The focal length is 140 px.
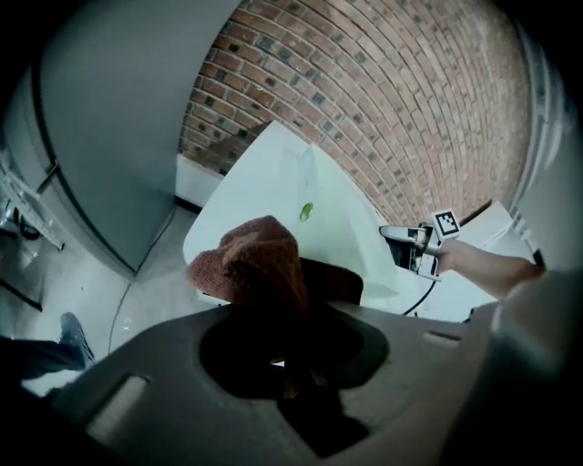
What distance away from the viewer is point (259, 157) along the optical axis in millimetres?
239

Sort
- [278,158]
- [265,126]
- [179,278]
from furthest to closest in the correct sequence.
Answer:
[179,278] > [265,126] > [278,158]

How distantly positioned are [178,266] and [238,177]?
749 mm

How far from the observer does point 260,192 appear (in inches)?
7.60

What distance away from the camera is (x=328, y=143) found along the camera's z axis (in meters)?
0.544

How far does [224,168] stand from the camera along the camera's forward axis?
2.116 ft

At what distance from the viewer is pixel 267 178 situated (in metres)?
0.220

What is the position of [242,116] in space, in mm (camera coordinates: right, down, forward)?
(-198, -466, 453)

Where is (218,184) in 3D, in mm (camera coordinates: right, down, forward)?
(-395, -245, 677)

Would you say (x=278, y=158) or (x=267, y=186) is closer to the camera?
(x=267, y=186)

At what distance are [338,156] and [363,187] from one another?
0.811 ft

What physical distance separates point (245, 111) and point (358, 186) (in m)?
0.667

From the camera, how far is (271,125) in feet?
1.305

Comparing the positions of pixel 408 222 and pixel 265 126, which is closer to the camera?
pixel 265 126

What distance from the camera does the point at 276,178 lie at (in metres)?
0.236

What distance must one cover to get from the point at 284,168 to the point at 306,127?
37.7cm

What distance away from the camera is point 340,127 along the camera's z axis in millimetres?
486
